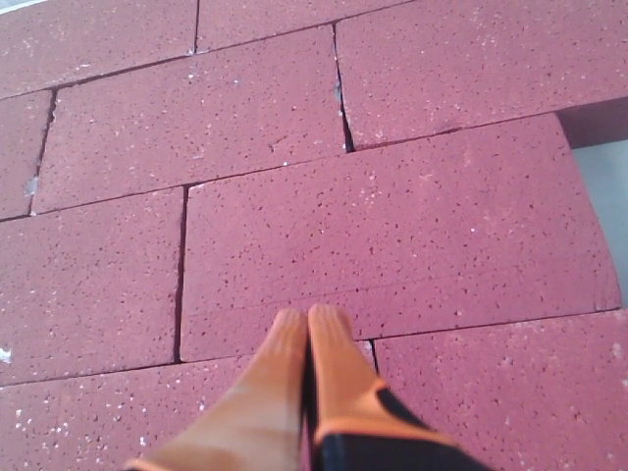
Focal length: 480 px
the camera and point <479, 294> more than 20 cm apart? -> yes
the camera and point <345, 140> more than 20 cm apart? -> yes
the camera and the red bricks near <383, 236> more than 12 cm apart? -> yes
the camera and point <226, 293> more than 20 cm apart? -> yes
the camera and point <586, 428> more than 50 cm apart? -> no
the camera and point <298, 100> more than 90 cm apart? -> no
